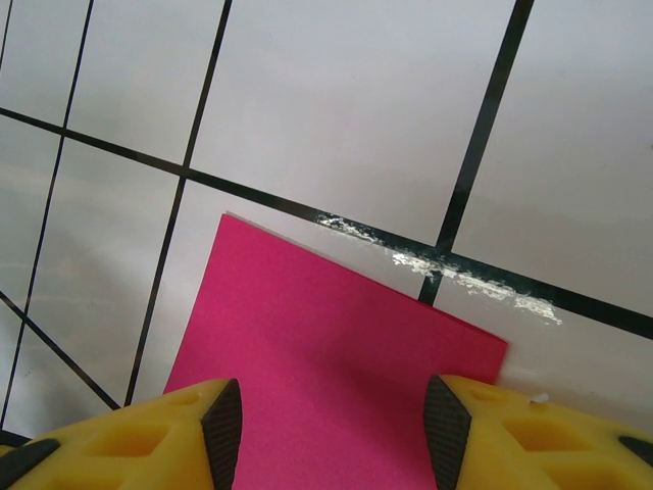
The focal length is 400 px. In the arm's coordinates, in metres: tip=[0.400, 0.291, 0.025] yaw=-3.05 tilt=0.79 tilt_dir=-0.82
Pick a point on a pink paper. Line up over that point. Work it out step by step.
Pink paper: at (332, 354)
Where the gripper would land: (358, 388)
Offset right in the picture: about -0.007 m
Offset up in the picture: about 0.009 m
Picture right, in the arm's axes = (cos(yaw), sin(yaw)) = (cos(-3.05), sin(-3.05)) = (-0.996, -0.091)
Picture up, in the arm's axes = (-sin(yaw), cos(yaw)) = (0.091, -0.996)
Move = offset right * picture right + offset up * picture up = -0.007 * (-0.996, -0.091) + 0.009 * (0.091, -0.996) = (0.008, -0.008) m
Target = tip + move = (0.400, 0.291) + (0.008, -0.008) = (0.408, 0.283) m
Distance to move = sqrt(0.008^2 + (-0.008)^2) = 0.011 m
Already lined up (within 0.02 m)? 0.011 < 0.02, so yes
